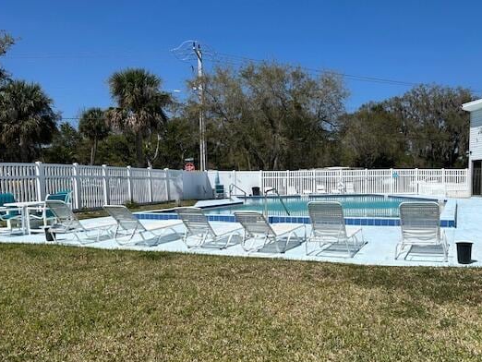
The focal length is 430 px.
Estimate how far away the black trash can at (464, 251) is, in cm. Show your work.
Edges: (464, 241), (464, 264)
True span ≈ 31.5 cm
Span in pixels = 264 - 241 = 23 px
Depth = focal length * true span / span in pixels = 430 * 31.5 / 23 = 588.9 cm
